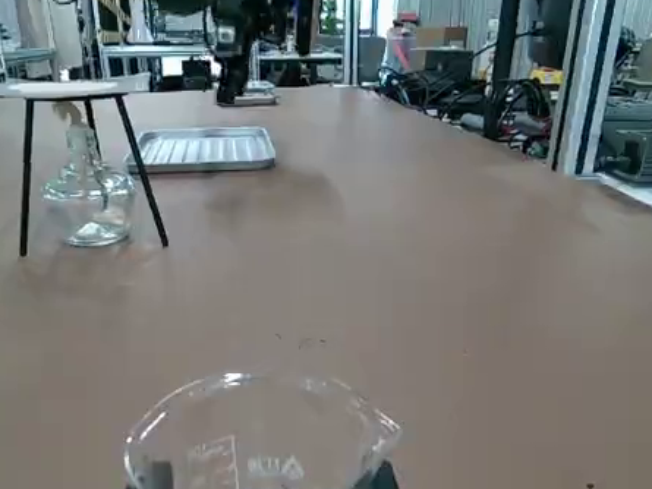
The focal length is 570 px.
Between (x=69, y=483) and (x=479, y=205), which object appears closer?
(x=69, y=483)

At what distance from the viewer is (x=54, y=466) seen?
0.747 ft

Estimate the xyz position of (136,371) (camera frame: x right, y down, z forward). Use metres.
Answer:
(-0.102, 0.068, 0.297)

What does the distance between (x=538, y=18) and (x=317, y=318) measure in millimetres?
1261

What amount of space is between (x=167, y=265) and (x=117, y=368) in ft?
0.48

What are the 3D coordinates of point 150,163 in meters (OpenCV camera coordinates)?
(-0.225, -0.103, 0.723)

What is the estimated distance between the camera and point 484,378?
296 mm

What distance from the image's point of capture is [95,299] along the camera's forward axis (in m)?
0.38

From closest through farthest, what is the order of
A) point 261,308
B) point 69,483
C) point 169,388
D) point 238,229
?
point 69,483 < point 169,388 < point 261,308 < point 238,229

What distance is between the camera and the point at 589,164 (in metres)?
0.69

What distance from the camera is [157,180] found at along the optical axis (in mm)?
678

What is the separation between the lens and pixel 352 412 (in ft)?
0.56

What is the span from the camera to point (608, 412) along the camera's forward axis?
0.892 feet

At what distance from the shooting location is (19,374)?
0.29 m

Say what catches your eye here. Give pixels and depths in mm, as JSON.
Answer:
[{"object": "stand", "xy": [73, 90], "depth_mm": 418}]

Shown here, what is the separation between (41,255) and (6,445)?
0.24 meters

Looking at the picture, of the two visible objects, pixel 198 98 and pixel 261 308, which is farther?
pixel 198 98

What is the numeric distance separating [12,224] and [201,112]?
759mm
